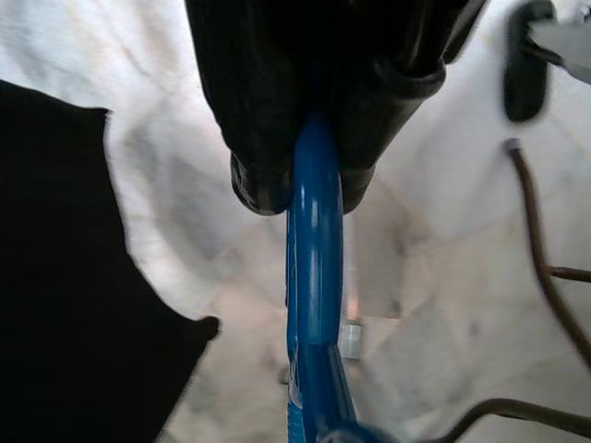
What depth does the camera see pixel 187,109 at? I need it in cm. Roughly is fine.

68 centimeters

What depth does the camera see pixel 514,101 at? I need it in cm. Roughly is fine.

58 centimeters

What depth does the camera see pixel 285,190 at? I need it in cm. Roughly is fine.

8 centimeters

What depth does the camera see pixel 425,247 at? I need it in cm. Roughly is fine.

67 centimeters

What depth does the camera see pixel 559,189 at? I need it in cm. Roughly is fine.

60 centimeters

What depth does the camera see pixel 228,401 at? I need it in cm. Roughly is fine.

83 centimeters

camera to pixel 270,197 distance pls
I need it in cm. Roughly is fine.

8 centimeters

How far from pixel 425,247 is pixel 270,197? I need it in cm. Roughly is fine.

64 centimeters

